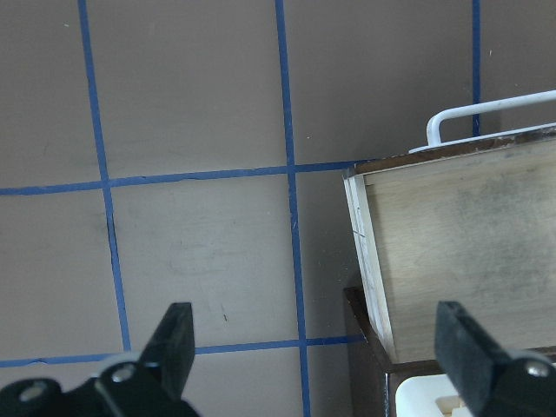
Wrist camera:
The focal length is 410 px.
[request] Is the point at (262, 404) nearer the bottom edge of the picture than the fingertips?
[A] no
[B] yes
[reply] B
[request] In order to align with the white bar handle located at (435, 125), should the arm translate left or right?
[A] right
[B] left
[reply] A
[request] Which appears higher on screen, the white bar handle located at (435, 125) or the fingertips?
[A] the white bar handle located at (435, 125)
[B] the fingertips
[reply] A
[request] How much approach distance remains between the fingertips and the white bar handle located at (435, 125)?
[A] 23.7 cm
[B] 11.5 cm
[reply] A
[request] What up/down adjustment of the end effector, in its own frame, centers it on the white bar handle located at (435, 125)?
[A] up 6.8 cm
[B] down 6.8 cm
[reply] A
